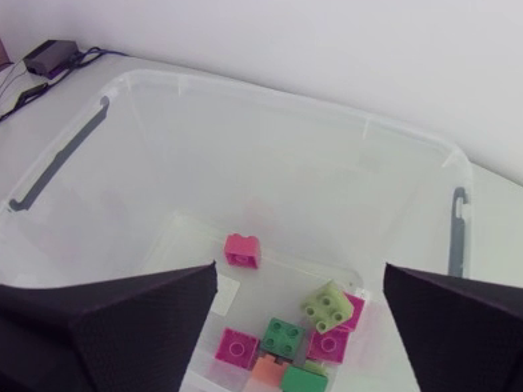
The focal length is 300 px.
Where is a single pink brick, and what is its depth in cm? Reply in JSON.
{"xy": [243, 248], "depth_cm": 28.3}
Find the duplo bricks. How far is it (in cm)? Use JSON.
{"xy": [291, 350], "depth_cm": 23.3}
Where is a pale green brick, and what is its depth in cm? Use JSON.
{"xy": [330, 307], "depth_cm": 25.2}
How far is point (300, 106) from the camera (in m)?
0.20
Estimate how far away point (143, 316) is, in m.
0.06
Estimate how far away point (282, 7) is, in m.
0.39
